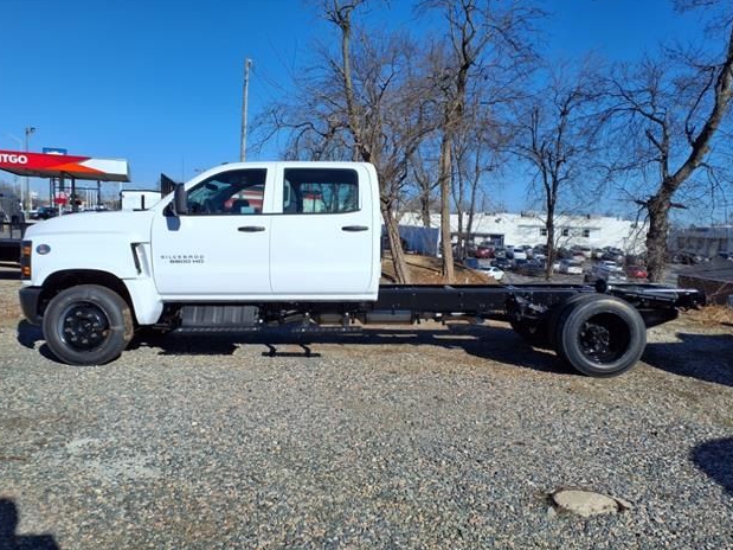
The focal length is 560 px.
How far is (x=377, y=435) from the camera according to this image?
4.40 m

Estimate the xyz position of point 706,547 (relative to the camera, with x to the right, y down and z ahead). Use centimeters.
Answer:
(178, 142, 295)

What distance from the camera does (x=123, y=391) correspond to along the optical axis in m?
5.39

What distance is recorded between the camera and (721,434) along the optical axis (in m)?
4.60

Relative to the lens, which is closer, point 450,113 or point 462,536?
point 462,536

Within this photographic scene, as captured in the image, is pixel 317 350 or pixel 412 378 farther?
pixel 317 350

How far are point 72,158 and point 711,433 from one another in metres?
15.2

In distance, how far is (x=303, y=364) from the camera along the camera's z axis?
6.52m

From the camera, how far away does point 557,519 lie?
318 cm

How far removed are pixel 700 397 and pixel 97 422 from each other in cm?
564

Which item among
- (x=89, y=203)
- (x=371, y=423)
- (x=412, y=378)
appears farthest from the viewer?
(x=89, y=203)

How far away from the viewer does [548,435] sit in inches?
177

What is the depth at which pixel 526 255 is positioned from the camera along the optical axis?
61.5 metres

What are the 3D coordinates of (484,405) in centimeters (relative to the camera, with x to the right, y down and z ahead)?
(109, 121, 519)

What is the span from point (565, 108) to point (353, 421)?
74.0 ft

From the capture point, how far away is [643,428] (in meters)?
4.72

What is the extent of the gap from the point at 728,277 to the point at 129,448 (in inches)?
613

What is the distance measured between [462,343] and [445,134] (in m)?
8.40

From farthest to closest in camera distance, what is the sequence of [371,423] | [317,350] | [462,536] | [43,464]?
[317,350]
[371,423]
[43,464]
[462,536]

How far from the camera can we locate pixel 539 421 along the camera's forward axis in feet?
15.8

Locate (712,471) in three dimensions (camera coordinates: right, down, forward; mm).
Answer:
(2401, 1360, 3907)

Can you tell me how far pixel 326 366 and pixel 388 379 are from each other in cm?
85

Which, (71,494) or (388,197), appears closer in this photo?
(71,494)
